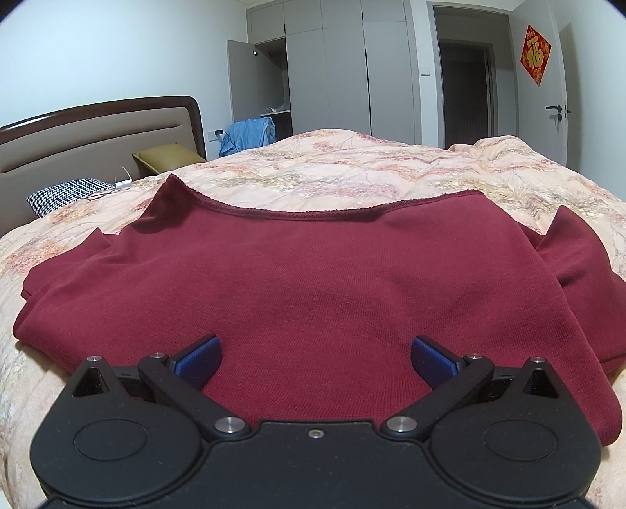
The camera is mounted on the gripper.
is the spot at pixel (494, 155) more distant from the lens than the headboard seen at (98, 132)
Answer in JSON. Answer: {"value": false}
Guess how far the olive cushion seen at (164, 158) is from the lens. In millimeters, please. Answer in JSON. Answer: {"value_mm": 1525}
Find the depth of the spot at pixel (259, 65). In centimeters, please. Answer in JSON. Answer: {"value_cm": 276.0}
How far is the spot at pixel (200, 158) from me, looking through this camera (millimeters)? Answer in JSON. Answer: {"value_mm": 1673}
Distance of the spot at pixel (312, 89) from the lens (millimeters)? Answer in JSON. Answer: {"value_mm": 2575}
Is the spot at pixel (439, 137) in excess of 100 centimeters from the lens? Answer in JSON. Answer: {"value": true}
